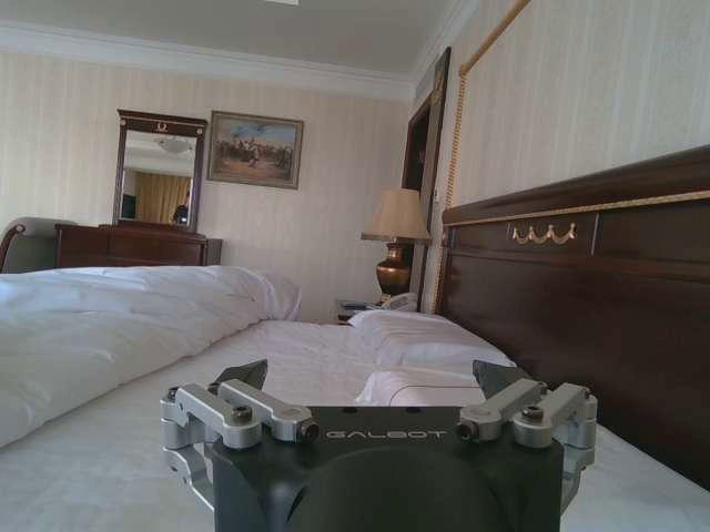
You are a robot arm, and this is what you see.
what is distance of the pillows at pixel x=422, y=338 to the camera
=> 138 cm.
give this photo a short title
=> robot gripper over a hotel-style bed
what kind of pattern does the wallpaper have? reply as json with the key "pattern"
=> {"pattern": "vertical stripes"}
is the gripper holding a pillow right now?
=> no, it isn't
